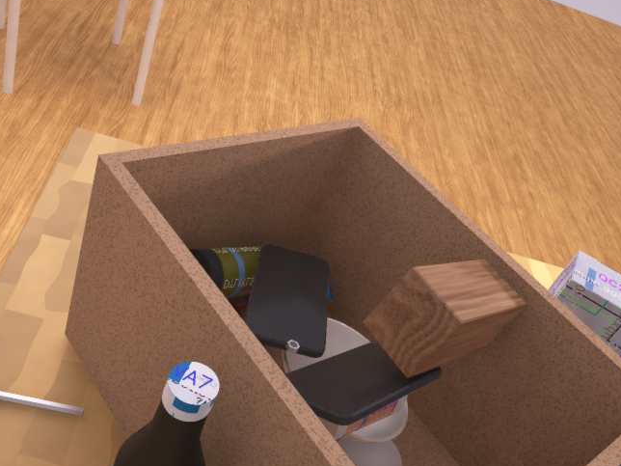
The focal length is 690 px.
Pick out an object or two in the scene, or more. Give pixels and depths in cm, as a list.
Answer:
- block (442, 315): 51.3 cm
- phone (289, 300): 62.4 cm
- hex key (21, 400): 60.1 cm

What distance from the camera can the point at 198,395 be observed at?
1.295 ft

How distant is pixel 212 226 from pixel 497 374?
0.31 m

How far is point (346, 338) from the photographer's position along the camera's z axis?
693 mm

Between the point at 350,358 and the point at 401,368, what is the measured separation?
4.9cm

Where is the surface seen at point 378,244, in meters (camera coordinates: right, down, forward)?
(0.072, 0.012, 0.737)

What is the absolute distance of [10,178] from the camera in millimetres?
1748

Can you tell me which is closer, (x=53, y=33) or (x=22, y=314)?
(x=22, y=314)

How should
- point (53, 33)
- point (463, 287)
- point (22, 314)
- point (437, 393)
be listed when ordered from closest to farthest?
point (463, 287) → point (22, 314) → point (437, 393) → point (53, 33)

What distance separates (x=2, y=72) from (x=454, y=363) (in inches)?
72.94

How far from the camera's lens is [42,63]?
2187 millimetres

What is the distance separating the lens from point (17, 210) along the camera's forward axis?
167.6 cm

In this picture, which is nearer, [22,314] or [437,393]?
[22,314]

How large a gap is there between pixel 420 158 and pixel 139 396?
6.903 ft

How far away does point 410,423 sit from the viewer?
0.74 metres

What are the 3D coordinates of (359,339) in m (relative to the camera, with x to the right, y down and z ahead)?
(0.049, 0.106, 0.695)

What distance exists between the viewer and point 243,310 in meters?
0.70

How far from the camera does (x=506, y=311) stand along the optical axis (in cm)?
57.4
